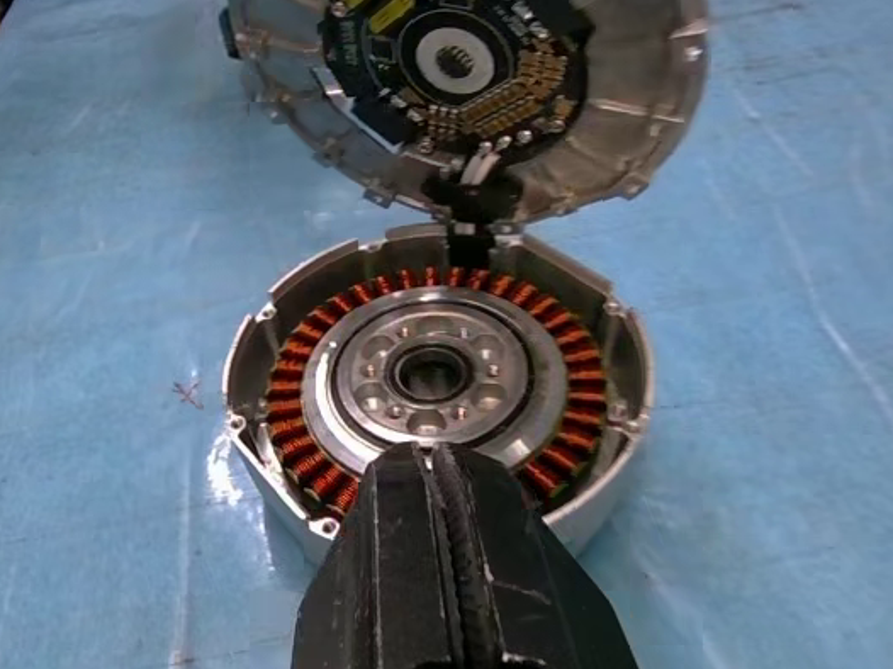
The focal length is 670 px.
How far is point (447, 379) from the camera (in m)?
0.15
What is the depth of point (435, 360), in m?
0.16
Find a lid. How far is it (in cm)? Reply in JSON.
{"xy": [556, 94], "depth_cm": 13.4}
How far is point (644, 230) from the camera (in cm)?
21.7
